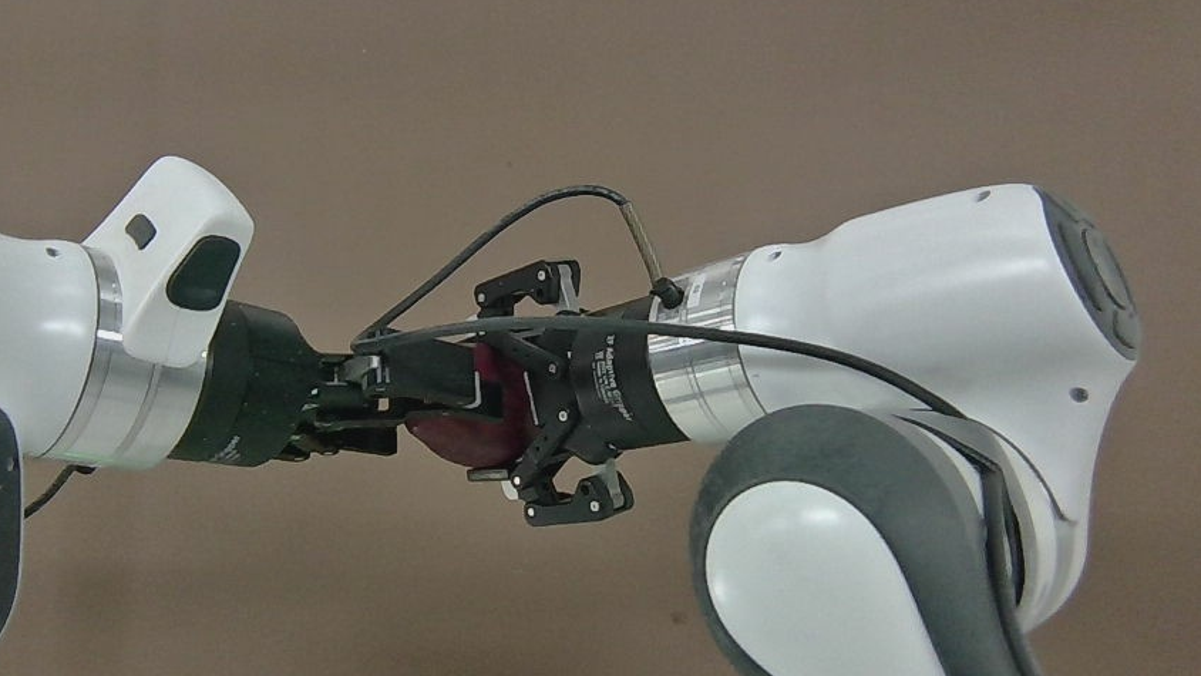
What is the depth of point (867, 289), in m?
0.38
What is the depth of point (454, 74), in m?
0.92
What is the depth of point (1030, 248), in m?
0.34
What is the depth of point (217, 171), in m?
0.90
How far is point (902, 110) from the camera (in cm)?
92.2
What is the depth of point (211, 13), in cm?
92.5
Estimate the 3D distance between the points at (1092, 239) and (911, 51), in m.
0.64
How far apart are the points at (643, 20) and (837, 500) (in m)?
0.73
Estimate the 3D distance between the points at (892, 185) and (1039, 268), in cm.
59.8
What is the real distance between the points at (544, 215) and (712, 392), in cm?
49.5
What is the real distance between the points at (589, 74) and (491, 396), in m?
0.50
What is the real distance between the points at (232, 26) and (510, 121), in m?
0.28
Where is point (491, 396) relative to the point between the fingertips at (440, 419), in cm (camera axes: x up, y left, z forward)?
1.5, -3.0, -4.1
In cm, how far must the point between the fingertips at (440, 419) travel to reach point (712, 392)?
18.3
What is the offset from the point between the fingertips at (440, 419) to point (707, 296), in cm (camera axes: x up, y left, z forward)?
6.3, -12.7, -12.6
